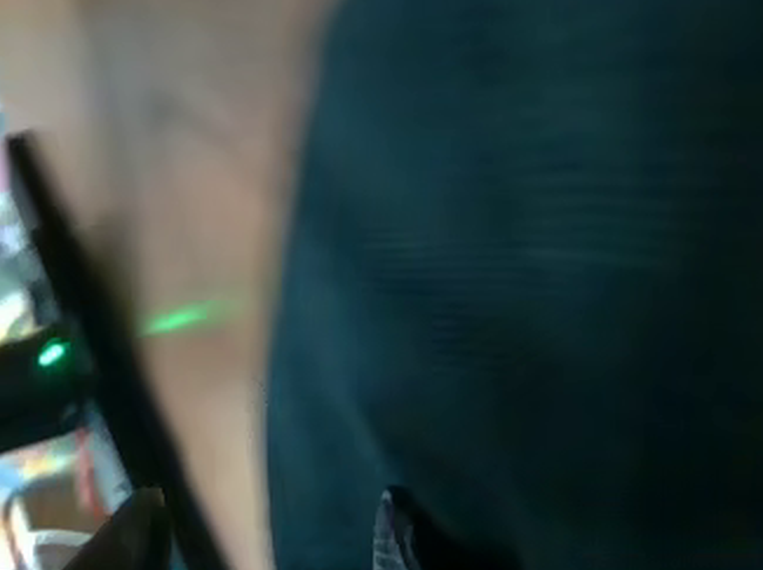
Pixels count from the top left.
Q: Shift needed to aim at the dark fabric near (653, 315), excluding any forward motion?
A: Move the gripper 0.048 m right and 0.026 m up.
Q: How far into the scene is the dark fabric near (653, 315), counting from the camera?
A: Depth: 0.096 m.
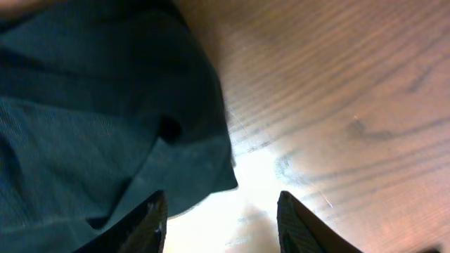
Q: How far into the scene is the dark fabric near (114, 133), counting from the camera?
A: Depth: 0.163 m.
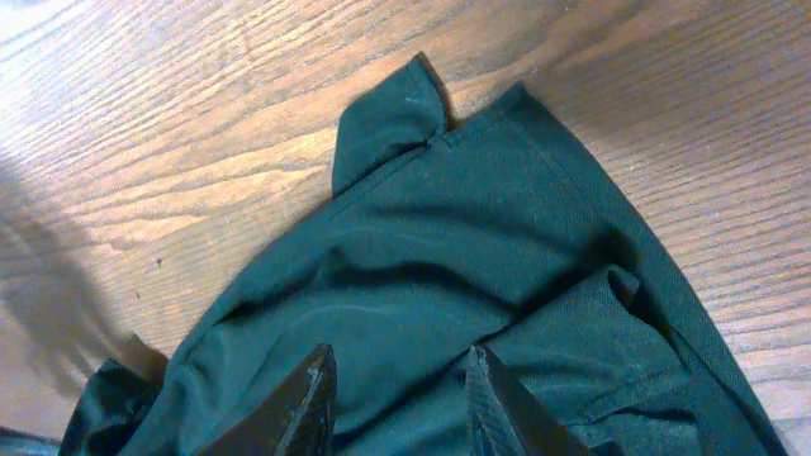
Q: How far into the scene is the fabric near (479, 241), counting from the camera?
A: Depth: 0.218 m.
